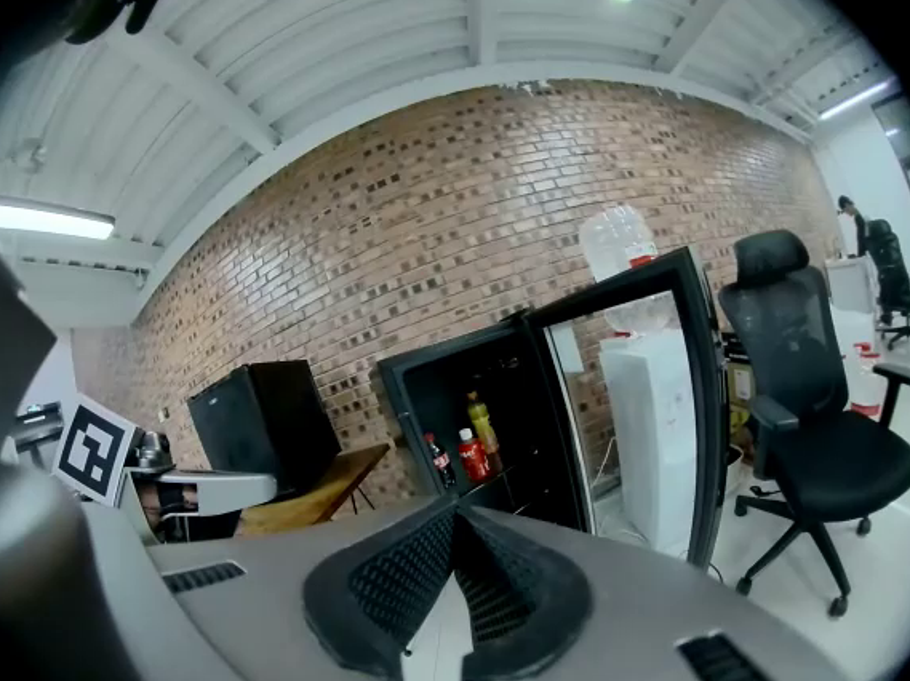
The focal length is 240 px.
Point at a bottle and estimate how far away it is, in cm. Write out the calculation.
Pixel: (470, 451)
Endpoints: (465, 428), (480, 482)
Apparent size = sqrt((480 - 465)^2 + (482 - 428)^2) = 56 px
Physical size ≈ 15.8 cm
Depth = focal length * physical size / apparent size = 240 * 15.8 / 56 = 67.7 cm
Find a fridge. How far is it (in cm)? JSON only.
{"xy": [534, 368], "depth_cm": 57.4}
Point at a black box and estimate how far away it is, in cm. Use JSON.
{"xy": [261, 419], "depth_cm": 67.6}
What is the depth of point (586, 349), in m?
1.063
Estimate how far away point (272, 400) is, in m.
0.733
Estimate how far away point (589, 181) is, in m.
0.942
